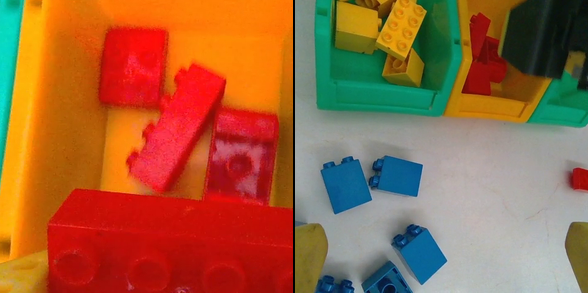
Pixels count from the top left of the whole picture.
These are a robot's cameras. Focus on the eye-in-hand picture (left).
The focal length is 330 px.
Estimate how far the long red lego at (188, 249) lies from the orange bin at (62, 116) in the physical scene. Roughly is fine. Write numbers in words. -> Eighty-eight millimetres.
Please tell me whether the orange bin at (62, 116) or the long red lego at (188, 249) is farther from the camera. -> The orange bin.
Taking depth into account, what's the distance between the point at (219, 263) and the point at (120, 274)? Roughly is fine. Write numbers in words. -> Twenty-two millimetres.
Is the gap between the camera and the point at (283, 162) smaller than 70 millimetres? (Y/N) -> N.
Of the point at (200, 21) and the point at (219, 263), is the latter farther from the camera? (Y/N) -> N.
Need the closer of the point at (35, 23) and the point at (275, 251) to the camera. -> The point at (275, 251).
